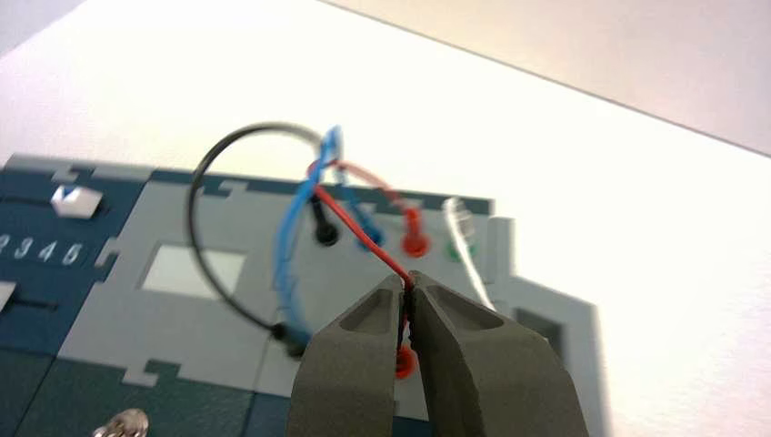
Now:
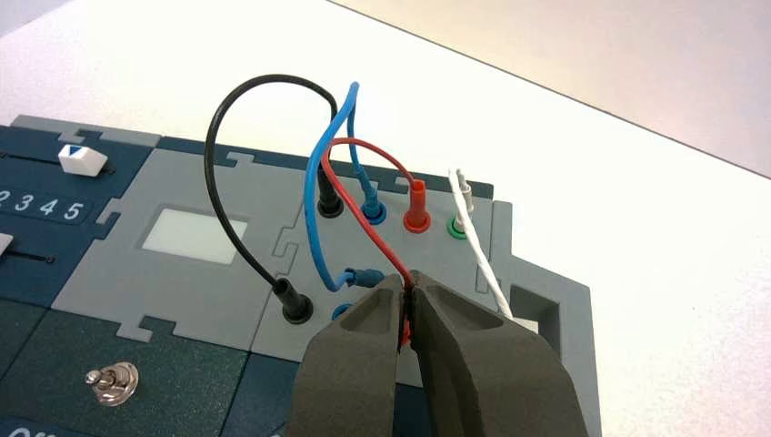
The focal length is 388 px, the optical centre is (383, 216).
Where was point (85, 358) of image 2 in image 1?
[94, 407]
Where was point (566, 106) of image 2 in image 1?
[567, 97]
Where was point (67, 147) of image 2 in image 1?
[61, 190]
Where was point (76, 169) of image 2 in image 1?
[70, 213]
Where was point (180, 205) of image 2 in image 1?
[177, 240]
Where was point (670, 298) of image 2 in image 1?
[682, 296]
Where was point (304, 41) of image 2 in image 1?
[294, 46]
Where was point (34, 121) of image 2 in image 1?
[27, 160]
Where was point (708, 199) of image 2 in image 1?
[719, 189]
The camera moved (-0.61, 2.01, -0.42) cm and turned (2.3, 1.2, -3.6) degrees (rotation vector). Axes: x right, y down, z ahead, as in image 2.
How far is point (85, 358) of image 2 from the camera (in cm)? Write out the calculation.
In image 1: (94, 407)
Lens distortion: small
Without the rotation = (94, 407) rotated by (-2.3, -1.2, 3.6) degrees = (63, 410)
Parallax in y = 410 - 358 = 52 px
Pixels from centre = 410 - 216 = 194 px
Depth = (focal length * move down - pixels from centre * move ahead) / parallax = (388 * 2.01 - 194 * (-0.42)) / 52 = (779.88 - (-81.48)) / 52 = 861.36 / 52 = 16.6 cm
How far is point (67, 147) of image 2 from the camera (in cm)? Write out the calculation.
In image 1: (61, 190)
Lens distortion: small
Without the rotation = (61, 190) rotated by (-2.3, -1.2, 3.6) degrees = (50, 185)
Parallax in y = 185 - 147 = 38 px
Pixels from centre = 185 - 216 = -31 px
Depth = (focal length * move down - pixels from centre * move ahead) / parallax = (388 * 2.01 - (-31) * (-0.42)) / 38 = (779.88 - 13.02) / 38 = 766.86 / 38 = 20.2 cm
